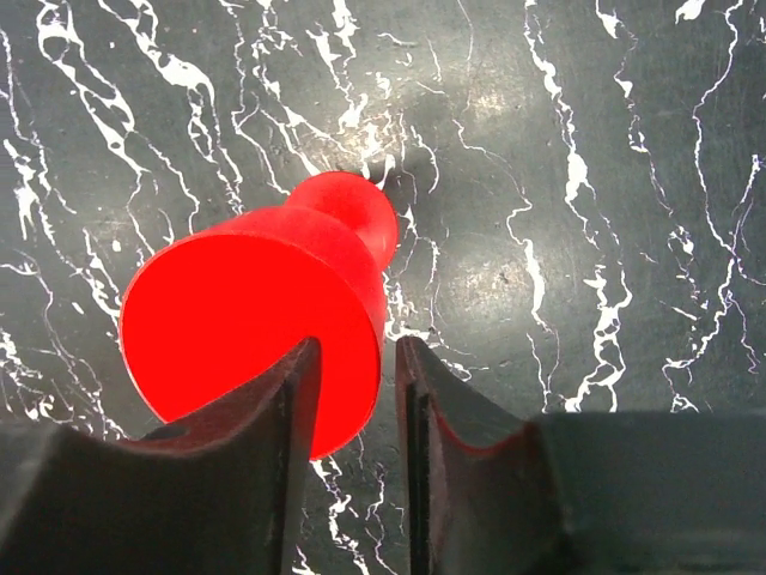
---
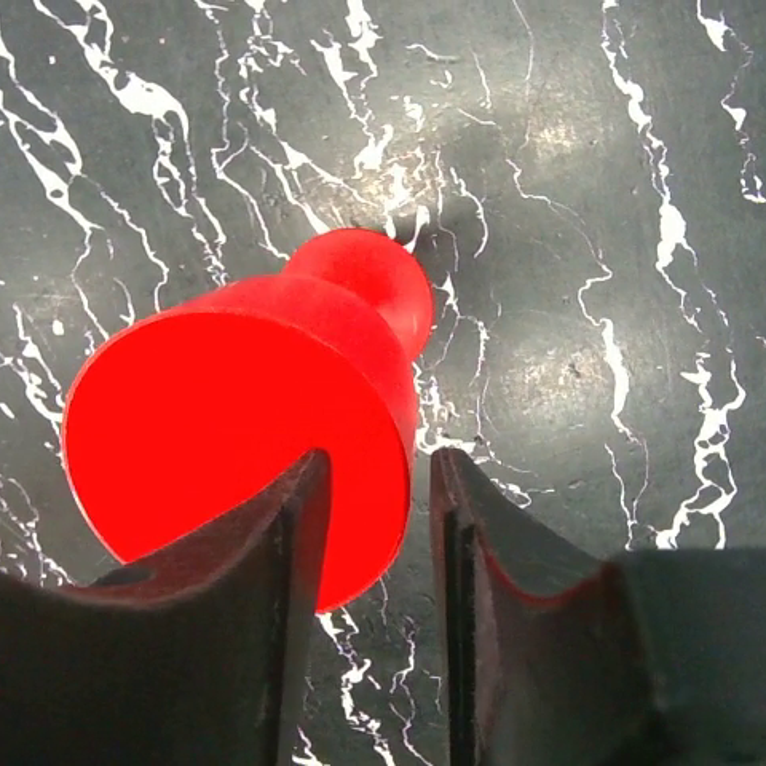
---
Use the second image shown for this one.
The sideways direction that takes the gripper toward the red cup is left.
